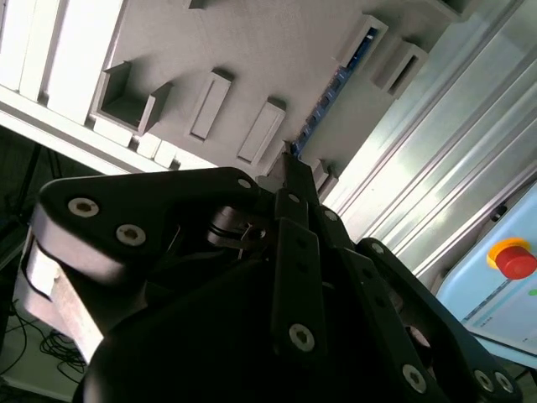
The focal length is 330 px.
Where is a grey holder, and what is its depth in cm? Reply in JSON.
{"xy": [135, 113], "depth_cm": 25.4}
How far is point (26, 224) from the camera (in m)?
0.94
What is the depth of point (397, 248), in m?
0.35
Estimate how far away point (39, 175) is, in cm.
112.7
